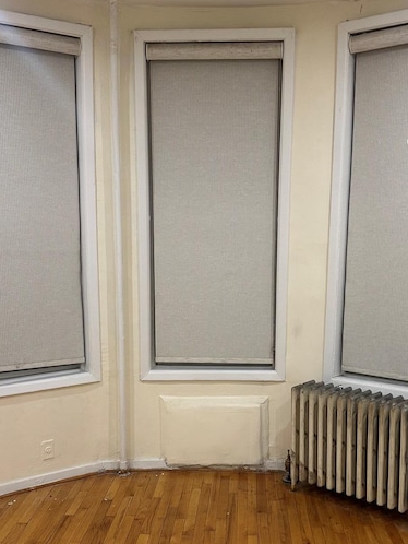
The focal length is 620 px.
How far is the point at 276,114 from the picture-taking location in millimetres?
3971

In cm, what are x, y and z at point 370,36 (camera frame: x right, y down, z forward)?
(96, -133, 370)

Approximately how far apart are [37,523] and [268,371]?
1.70m

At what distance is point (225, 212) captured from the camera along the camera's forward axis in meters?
4.01

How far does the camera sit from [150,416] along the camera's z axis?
13.3 ft

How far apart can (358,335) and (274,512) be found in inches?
47.5

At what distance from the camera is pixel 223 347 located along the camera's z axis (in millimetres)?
4053

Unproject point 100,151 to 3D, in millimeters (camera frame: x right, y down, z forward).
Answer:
(-642, -741, 3979)

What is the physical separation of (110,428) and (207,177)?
5.78 ft

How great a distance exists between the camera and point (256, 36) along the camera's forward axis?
3.88m

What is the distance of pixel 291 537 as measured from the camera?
3111 millimetres

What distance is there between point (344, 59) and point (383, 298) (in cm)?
143

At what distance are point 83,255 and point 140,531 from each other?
5.69ft

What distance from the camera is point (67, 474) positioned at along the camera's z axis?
3.90 metres

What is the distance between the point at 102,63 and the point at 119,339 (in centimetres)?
170

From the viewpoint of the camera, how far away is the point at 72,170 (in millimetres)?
3935

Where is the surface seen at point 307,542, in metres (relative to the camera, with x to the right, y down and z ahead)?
(0.54, 1.41, 3.06)

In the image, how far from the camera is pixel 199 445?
13.1 ft
